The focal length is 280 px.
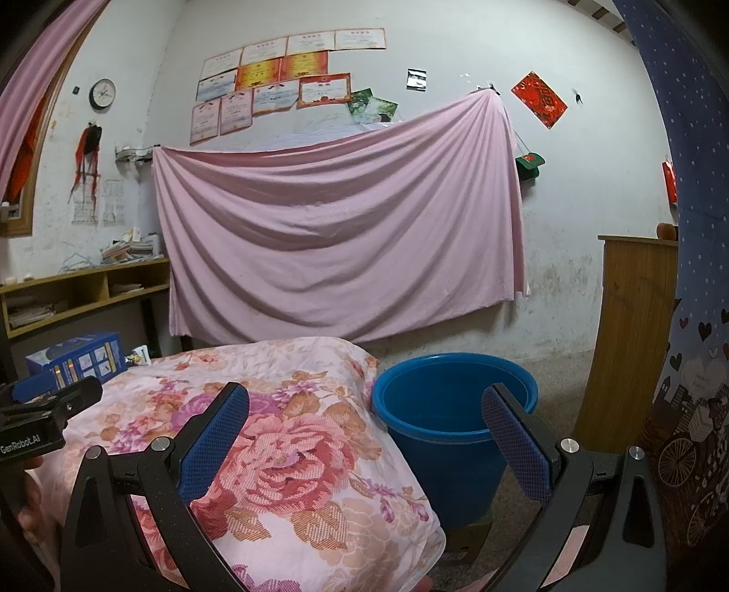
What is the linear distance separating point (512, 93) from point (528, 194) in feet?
2.067

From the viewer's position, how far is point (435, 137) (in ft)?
3.680

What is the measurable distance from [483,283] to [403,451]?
1.057 meters

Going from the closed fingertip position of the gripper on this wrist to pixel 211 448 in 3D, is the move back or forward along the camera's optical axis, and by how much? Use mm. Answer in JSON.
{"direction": "back", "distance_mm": 56}

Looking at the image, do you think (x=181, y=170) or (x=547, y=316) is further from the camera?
(x=547, y=316)

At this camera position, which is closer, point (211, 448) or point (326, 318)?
point (211, 448)

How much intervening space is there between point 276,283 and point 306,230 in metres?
0.273

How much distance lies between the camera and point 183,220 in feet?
3.755

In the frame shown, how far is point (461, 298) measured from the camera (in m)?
1.227

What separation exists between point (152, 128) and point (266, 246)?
1.218 metres

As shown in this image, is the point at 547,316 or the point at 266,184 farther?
the point at 547,316

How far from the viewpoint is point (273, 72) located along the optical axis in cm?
108.3

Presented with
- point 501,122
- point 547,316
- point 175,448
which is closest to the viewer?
point 175,448

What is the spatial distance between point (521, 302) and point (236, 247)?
4.752ft

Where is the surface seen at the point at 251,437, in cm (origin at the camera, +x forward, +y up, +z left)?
(22.7, -12.5, 10.3)

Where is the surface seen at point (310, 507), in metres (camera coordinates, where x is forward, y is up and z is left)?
(0.150, -0.138, 0.034)

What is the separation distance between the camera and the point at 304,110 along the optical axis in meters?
1.138

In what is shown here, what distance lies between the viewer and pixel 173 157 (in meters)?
1.096

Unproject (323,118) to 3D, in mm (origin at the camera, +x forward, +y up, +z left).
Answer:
(1147, 908, 187)

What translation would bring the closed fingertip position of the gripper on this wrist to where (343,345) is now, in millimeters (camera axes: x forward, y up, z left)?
(417, -45, 36)

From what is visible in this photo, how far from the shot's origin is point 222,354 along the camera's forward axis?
48.3cm

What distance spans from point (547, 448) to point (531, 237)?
1.485 metres

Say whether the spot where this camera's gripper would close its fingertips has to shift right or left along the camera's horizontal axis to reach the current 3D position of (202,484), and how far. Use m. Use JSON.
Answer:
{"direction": "left", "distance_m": 0.050}

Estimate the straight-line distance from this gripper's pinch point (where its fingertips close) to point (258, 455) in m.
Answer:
0.151

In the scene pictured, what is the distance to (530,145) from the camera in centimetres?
113.1

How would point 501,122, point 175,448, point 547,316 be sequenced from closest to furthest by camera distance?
point 175,448 < point 501,122 < point 547,316

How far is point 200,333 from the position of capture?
49.01 inches
